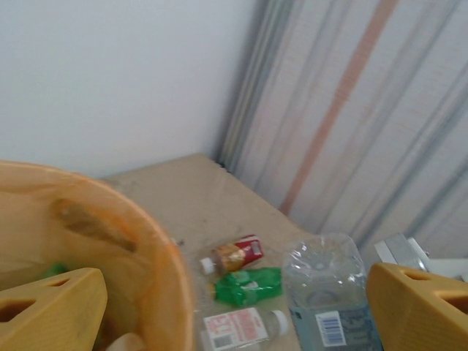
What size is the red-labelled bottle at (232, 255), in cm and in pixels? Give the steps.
Physical span ≈ 12.3 cm
Edge pixels: (202, 267), (260, 246)
Span in the image = √((260 - 202)² + (267 - 246)²) = 62 px
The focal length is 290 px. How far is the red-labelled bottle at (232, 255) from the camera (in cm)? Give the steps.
Distance from the camera = focal length · physical span / span in the image = 290 · 12.3 / 62 = 57.5 cm
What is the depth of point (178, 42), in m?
0.667
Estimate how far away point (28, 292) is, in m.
0.074
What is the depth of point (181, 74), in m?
0.726
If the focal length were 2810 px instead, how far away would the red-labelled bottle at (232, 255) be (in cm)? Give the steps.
Distance from the camera = focal length · physical span / span in the image = 2810 · 12.3 / 62 = 557.5 cm
